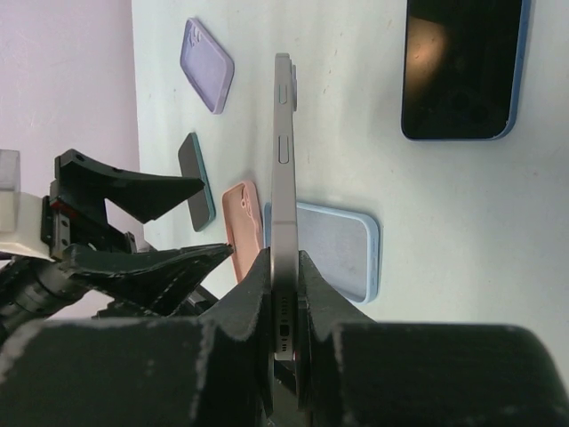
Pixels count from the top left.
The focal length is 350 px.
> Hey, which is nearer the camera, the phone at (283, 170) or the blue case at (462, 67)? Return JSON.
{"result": "phone"}
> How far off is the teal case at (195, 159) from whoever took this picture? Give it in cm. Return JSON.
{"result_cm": 53.2}
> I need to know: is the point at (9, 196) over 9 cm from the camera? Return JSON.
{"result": true}
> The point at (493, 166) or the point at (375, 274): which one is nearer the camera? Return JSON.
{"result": "point at (493, 166)"}
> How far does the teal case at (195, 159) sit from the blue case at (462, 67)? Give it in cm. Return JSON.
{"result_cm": 41.0}
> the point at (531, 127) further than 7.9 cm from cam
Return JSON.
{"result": true}
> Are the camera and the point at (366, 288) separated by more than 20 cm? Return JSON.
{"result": true}
